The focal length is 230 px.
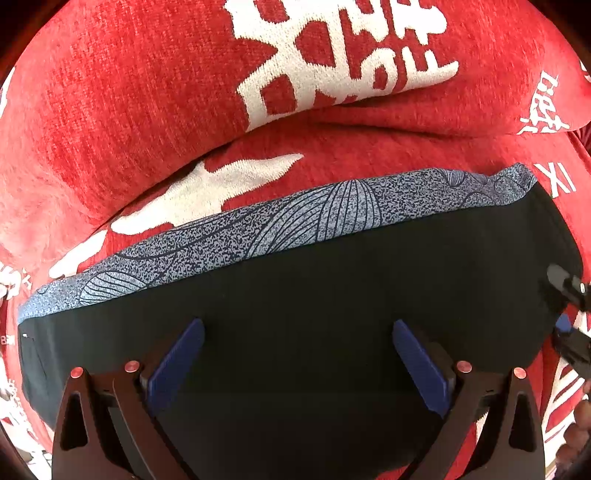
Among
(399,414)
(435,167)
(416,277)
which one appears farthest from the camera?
(435,167)

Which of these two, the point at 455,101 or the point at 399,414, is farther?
the point at 455,101

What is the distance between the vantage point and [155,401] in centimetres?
5.5

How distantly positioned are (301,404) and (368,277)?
3.06 inches

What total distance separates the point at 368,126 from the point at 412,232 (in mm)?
99

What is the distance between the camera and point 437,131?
15.3 centimetres

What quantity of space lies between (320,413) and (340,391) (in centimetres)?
1.6

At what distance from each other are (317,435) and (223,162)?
187 mm

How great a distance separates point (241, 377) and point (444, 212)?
16.5cm

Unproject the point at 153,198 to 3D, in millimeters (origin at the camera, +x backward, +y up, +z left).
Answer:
(-163, 45, 121)

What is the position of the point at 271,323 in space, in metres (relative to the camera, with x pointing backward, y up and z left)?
(-0.117, -0.039, 0.013)

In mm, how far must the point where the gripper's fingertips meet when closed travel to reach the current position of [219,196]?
94

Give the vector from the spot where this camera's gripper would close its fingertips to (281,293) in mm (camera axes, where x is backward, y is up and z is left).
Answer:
(9, 12, 7)

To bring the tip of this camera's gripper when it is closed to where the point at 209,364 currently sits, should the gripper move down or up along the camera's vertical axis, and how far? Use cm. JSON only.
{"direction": "down", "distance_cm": 3.0}

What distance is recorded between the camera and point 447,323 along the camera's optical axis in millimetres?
105

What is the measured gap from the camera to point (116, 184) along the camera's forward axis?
12.6 cm

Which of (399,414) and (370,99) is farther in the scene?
(370,99)

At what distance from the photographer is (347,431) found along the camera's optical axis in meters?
0.089

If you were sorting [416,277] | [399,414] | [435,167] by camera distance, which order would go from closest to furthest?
[399,414] → [416,277] → [435,167]

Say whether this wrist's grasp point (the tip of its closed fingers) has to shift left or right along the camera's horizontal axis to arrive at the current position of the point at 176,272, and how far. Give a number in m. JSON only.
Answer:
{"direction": "left", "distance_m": 0.075}

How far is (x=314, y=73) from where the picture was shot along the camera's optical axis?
0.350 ft

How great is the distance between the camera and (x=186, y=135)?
113 mm

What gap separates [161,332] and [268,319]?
73 mm

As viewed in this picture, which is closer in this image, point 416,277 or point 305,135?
point 416,277

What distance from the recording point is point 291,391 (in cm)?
10.2

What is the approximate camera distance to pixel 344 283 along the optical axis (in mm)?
120

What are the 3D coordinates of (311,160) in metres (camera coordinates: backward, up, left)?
(-0.154, 0.065, -0.011)
